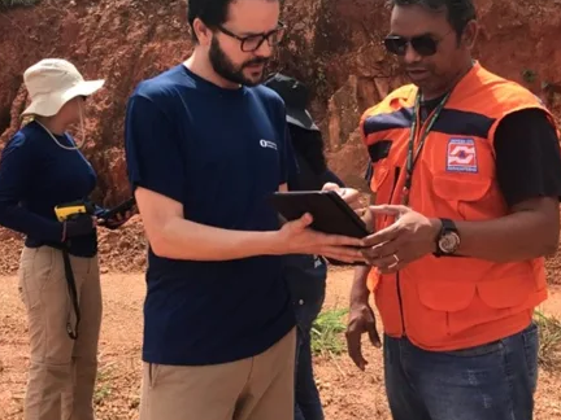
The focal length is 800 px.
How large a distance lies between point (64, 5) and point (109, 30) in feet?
2.85

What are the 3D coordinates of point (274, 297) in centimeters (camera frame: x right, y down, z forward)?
(-2, 27, 244)

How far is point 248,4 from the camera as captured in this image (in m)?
2.28

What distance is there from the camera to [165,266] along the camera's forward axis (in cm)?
231

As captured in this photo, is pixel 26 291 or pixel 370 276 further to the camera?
pixel 26 291

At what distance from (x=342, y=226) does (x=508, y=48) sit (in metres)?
8.08

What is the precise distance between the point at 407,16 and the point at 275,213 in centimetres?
70

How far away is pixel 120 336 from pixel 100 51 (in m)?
5.47

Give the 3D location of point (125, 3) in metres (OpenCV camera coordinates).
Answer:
(-2.09, -2.79, 10.81)

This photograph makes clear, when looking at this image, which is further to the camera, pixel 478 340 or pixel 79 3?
pixel 79 3

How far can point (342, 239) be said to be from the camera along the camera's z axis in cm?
210

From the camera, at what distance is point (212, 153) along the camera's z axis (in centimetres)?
226

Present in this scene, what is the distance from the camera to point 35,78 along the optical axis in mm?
3828

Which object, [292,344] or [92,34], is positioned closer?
[292,344]

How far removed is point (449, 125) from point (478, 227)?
0.31 meters

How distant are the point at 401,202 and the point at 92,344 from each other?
6.90 feet

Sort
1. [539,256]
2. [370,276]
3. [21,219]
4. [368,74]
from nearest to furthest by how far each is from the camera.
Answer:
[539,256], [370,276], [21,219], [368,74]

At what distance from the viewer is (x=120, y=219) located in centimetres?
380

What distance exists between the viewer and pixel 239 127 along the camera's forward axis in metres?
2.35

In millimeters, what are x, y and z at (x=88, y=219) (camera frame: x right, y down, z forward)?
(-883, 45, 3685)

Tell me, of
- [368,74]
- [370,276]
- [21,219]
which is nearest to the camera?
[370,276]

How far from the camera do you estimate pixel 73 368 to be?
390cm

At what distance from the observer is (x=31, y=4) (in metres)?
11.1
